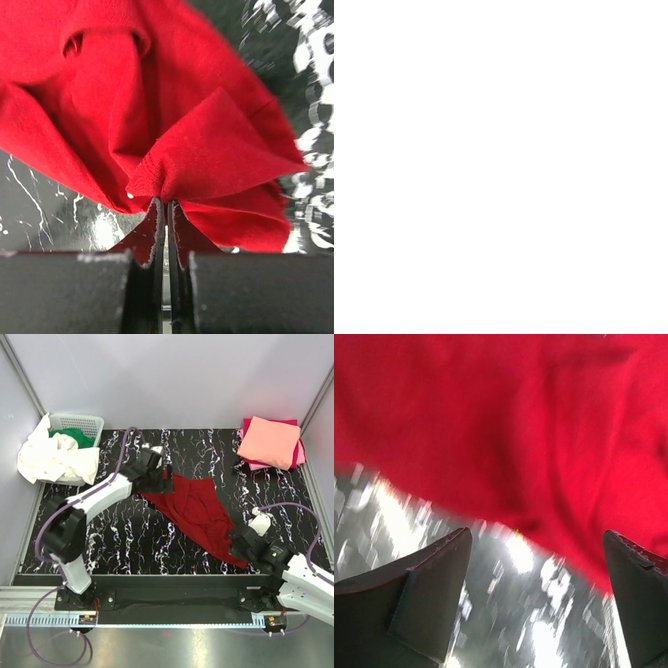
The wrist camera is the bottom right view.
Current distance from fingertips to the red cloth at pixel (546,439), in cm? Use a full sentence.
The red cloth at pixel (546,439) sits 11.2 centimeters from the gripper's fingertips.
